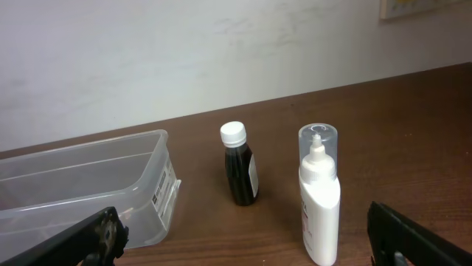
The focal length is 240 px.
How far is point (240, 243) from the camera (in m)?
0.278
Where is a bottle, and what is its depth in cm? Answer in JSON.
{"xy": [240, 162], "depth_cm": 29.6}
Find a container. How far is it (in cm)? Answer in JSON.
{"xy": [61, 183], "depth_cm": 40.3}
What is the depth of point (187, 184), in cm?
39.1
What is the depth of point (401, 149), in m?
0.359
